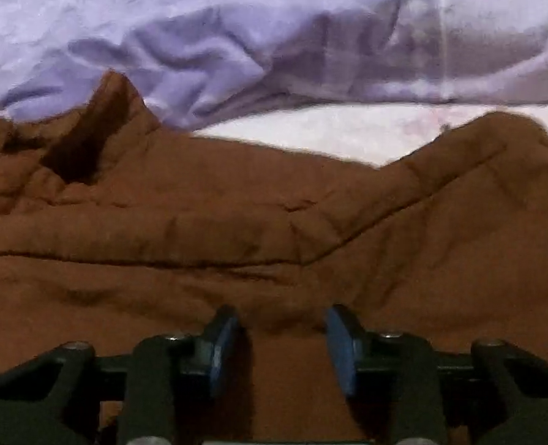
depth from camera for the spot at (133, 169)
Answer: 27.0 cm from the camera.
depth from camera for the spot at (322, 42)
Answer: 32.1 cm from the camera.
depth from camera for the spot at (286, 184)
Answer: 22.7 cm from the camera.
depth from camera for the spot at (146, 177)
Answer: 26.0 cm from the camera.
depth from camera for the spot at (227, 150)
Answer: 26.6 cm from the camera.
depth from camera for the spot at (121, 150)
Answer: 28.1 cm from the camera.
